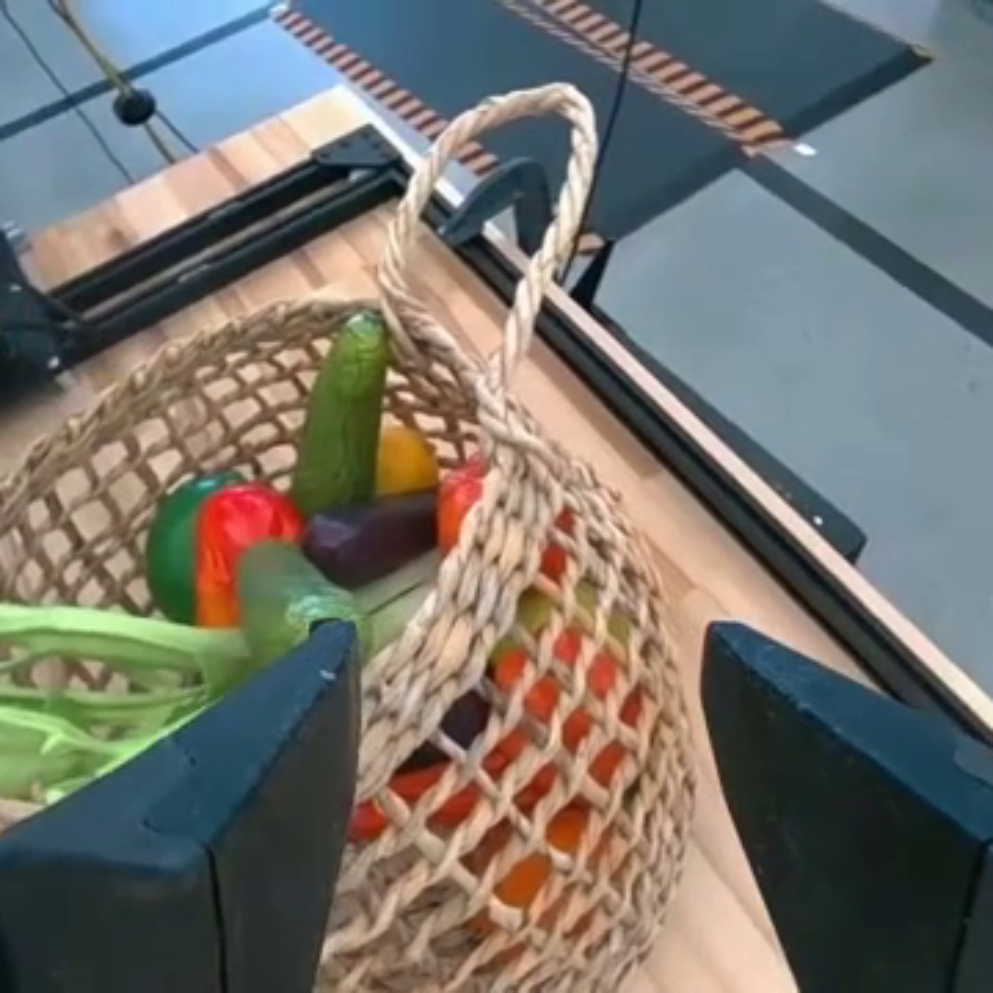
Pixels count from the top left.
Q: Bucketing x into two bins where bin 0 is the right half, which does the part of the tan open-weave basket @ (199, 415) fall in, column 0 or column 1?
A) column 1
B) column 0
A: A
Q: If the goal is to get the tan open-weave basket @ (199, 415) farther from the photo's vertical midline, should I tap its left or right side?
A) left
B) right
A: B
